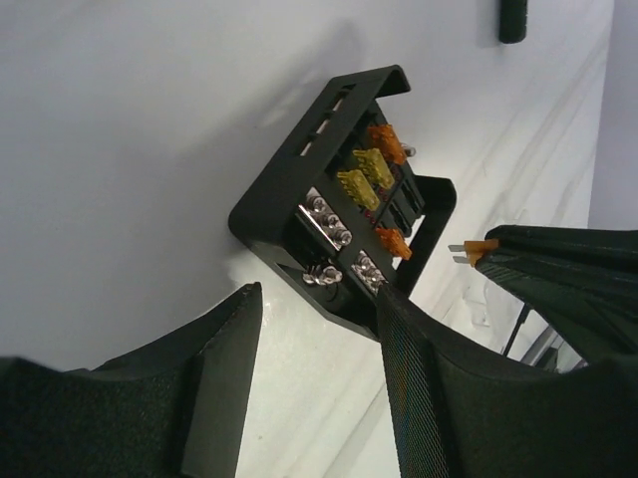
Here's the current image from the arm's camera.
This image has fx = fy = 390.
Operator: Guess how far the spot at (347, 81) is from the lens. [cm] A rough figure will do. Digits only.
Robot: 16
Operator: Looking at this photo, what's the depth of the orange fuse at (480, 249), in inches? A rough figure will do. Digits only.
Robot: 6
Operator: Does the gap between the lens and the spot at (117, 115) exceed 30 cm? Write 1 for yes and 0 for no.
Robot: 0
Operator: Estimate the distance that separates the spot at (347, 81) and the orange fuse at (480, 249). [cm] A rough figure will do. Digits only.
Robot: 9
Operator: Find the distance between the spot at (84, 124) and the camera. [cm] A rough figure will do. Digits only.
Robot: 11
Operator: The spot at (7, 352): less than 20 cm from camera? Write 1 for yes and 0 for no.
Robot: 1
